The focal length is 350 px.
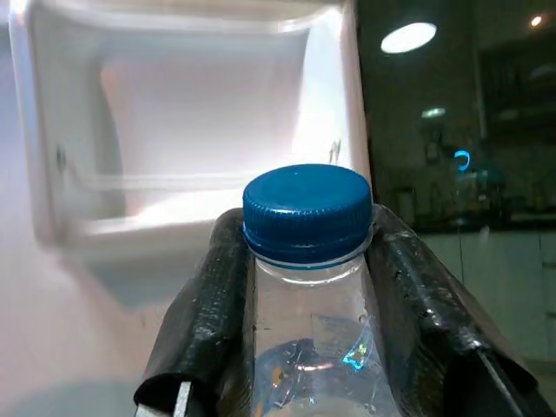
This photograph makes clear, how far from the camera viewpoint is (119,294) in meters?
0.229

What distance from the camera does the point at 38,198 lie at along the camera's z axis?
18.4cm

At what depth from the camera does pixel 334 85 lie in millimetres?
236

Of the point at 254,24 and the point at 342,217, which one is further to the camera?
the point at 254,24

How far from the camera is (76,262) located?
8.75 inches

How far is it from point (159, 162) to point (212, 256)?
0.617ft

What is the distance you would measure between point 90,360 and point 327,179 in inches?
8.88

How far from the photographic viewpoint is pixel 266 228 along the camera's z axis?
0.234ft

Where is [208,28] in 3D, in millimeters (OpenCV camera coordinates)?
(-53, -130, 257)

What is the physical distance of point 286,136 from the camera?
0.885 ft

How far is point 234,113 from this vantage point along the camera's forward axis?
263 millimetres

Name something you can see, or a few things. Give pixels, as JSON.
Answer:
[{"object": "clear water bottle", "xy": [309, 287]}]

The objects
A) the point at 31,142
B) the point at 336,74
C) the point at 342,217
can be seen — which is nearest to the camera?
the point at 342,217

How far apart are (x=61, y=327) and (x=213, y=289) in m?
0.213

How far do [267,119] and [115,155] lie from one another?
0.366 ft

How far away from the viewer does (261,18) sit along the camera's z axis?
26.8 centimetres

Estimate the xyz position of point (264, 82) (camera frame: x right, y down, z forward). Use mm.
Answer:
(-12, -94, 270)

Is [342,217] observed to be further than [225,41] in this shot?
No
